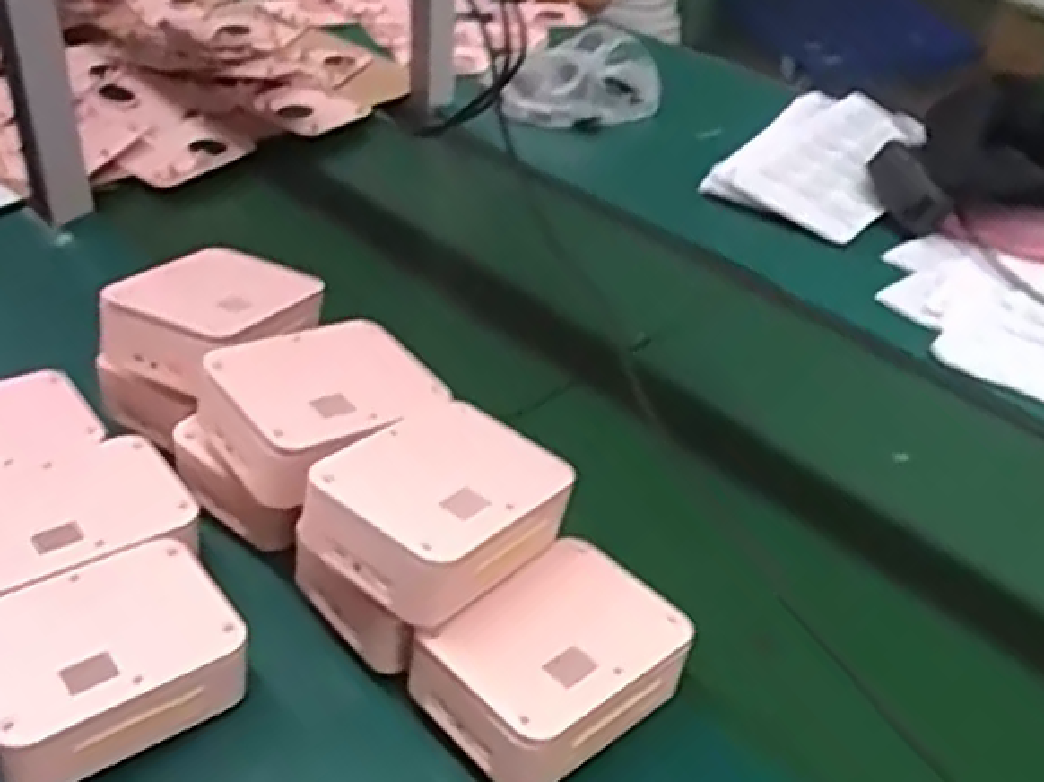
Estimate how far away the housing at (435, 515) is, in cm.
57.6
